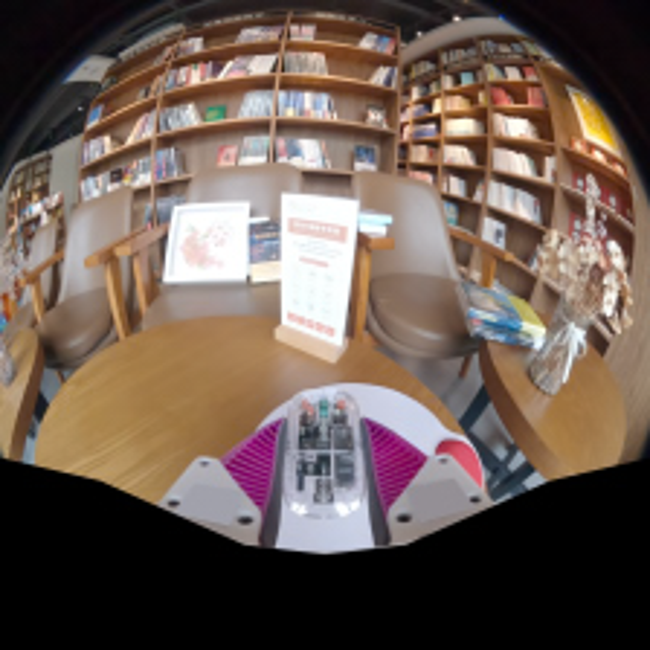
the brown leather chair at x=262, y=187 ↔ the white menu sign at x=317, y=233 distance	27.4 inches
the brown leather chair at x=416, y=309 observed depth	29.1 inches
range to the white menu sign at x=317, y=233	11.6 inches
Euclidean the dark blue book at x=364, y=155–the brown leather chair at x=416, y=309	59.2 inches
